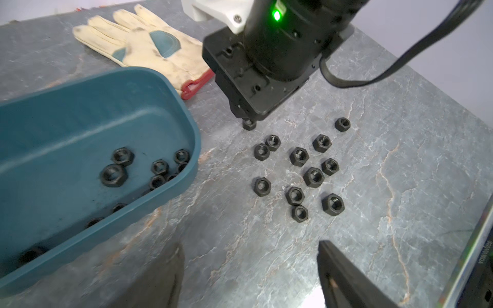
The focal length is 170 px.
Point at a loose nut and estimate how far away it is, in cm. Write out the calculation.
Pixel: (299, 157)
Edges: (292, 164), (305, 149)
Span in the image = √((305 - 292)² + (164 - 149)²) = 20 px
Actual span ≈ 2.8 cm
Distance from the camera = focal length × actual span / span in the image = 170 × 2.8 / 20 = 23.8 cm
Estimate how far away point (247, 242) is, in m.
0.204
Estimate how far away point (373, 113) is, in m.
0.329
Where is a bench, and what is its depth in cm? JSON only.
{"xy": [399, 173], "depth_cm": 27.5}
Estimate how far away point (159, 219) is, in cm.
20.3
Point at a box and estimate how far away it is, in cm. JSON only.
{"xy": [80, 112], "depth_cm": 21.4}
